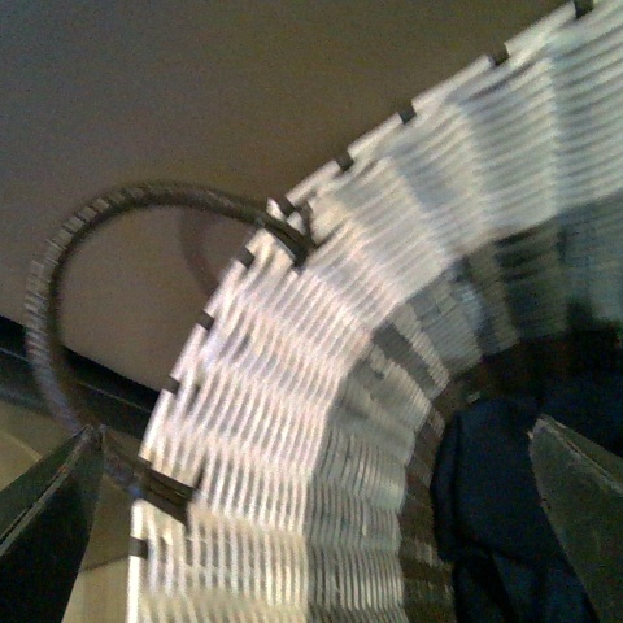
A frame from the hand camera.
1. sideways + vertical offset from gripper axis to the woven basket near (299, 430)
right by 0.014 m; down by 0.138 m
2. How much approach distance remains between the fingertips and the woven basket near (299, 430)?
0.152 m
